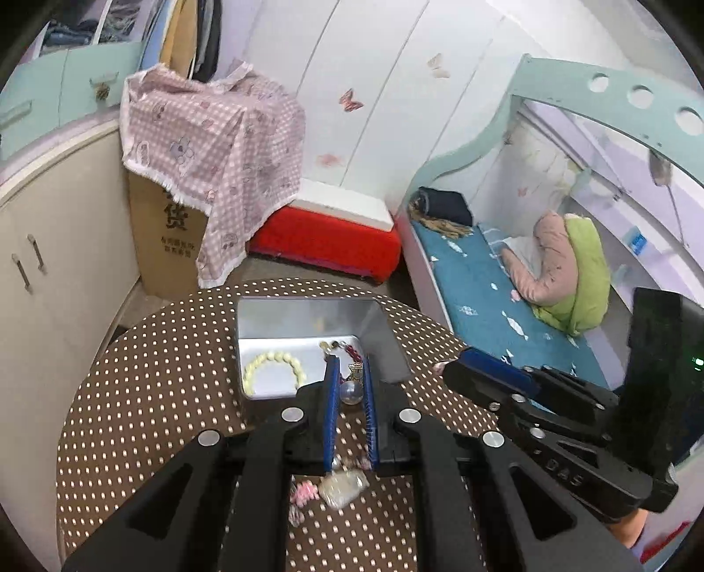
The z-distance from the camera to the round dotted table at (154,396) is 18.7 centimeters.
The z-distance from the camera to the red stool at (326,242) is 133.1 centimeters.
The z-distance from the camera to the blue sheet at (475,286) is 112.7 centimeters.
